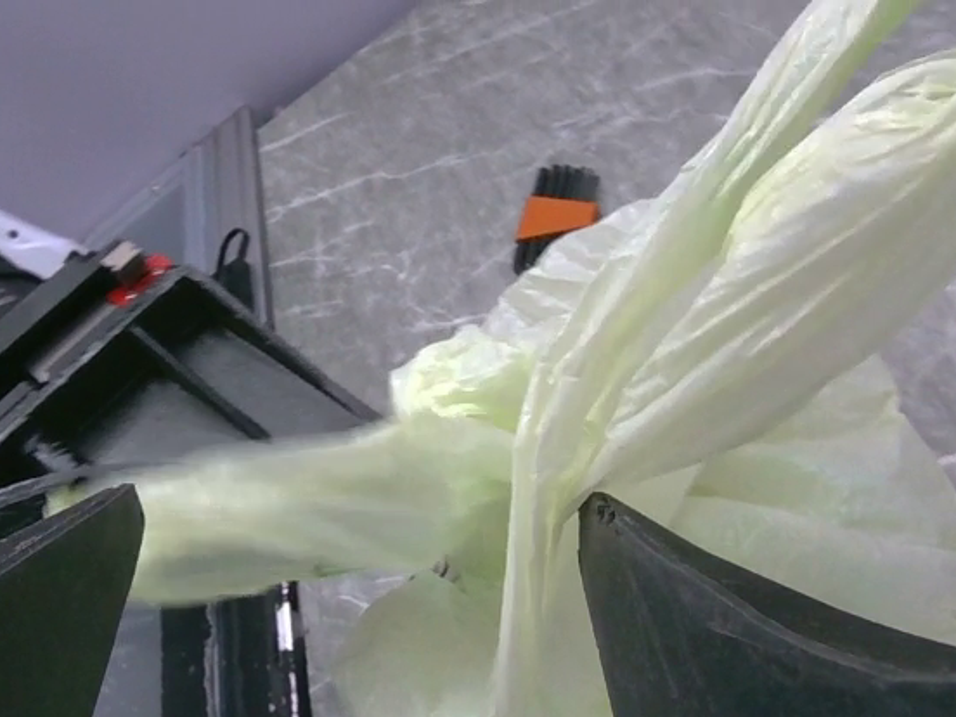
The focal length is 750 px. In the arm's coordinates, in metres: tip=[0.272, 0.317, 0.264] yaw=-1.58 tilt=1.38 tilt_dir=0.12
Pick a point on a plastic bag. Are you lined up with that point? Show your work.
Plastic bag: pixel (636, 385)
Going straight down, the gripper lands at: (695, 666)
Error right in the picture ≈ 0.053 m, ignoring height (the point only appears left of the landing spot because of the viewpoint)
Error up in the picture ≈ 0.018 m
Picture right, in the arm's axes = (cos(yaw), sin(yaw)) = (cos(-1.58), sin(-1.58)) = (-0.009, -1.000)
Picture up, in the arm's axes = (-sin(yaw), cos(yaw)) = (1.000, -0.009)
Move = error right × picture right + error up × picture up = 0.053 × (-0.009, -1.000) + 0.018 × (1.000, -0.009) = (0.018, -0.053) m
Goal = tip + move = (0.272, 0.317) + (0.018, -0.053) = (0.290, 0.264) m
Length of the move = √(0.018² + (-0.053)²) = 0.056 m
Lined up (within 0.02 m)? 0.056 ≥ 0.02, so no
